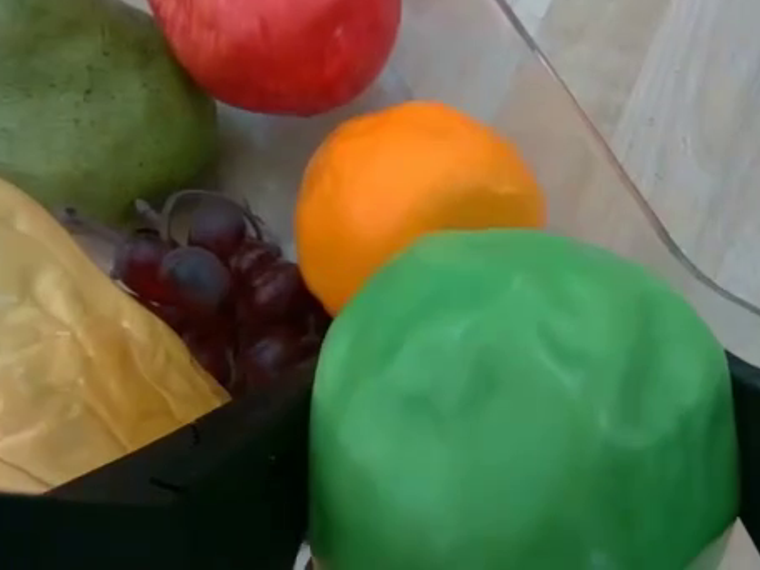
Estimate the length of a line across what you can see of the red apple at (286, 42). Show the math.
Physical size ≈ 6.2 cm
Edge pixels: (170, 42), (394, 42)
Size in the image = 394 − 170 = 224 px
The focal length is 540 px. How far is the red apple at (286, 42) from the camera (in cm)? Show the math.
Distance = focal length × physical size ÷ size in the image = 540 × 6.2 ÷ 224 = 14.9 cm
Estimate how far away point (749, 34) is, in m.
0.233
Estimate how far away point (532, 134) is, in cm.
21.8
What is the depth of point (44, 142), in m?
0.147
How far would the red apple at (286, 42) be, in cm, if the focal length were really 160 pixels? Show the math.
Distance = focal length × physical size ÷ size in the image = 160 × 6.2 ÷ 224 = 4.4 cm
